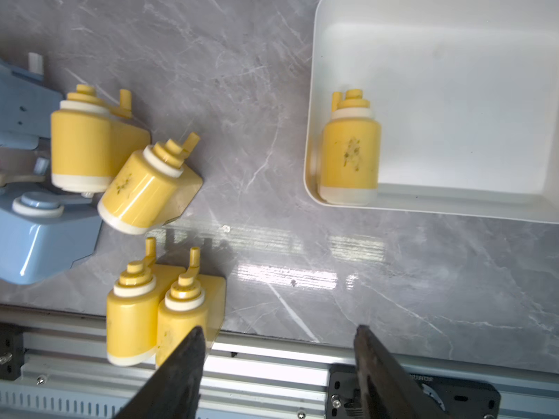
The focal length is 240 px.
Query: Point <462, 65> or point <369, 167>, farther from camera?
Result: Point <462, 65>.
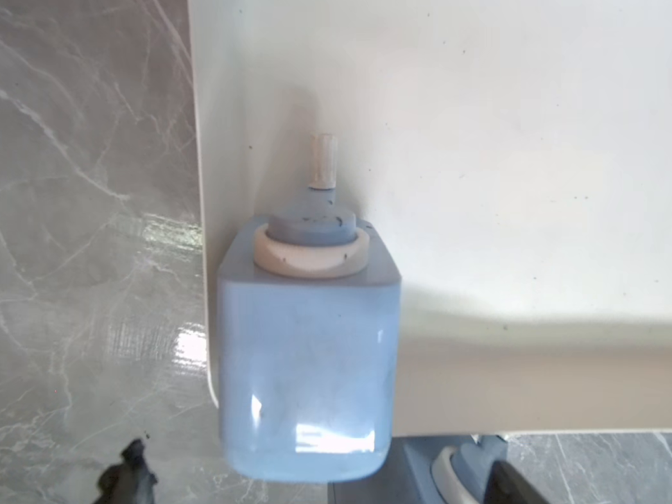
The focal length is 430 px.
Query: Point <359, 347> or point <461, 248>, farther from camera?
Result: Point <461, 248>.
